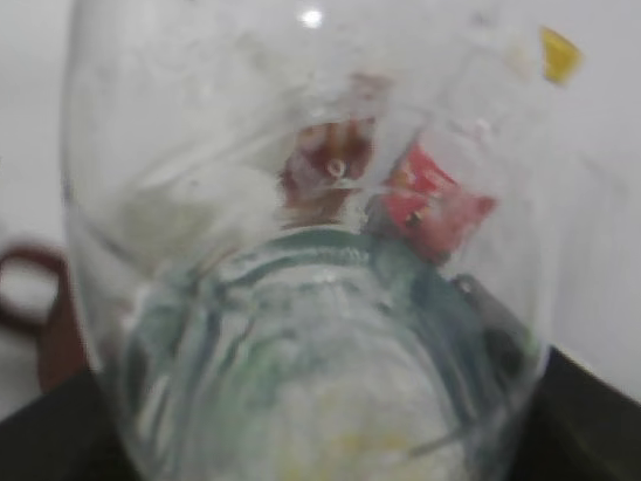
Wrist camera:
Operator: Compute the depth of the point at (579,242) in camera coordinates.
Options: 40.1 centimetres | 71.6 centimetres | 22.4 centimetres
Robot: 40.1 centimetres
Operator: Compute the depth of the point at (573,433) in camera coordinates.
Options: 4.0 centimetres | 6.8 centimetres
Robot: 6.8 centimetres
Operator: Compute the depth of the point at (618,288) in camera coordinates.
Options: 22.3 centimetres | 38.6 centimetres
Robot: 38.6 centimetres
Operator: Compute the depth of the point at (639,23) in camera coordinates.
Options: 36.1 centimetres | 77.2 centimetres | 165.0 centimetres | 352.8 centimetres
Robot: 36.1 centimetres
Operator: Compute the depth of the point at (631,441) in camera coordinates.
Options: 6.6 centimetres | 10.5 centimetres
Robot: 6.6 centimetres
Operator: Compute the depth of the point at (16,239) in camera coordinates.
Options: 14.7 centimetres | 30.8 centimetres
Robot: 30.8 centimetres
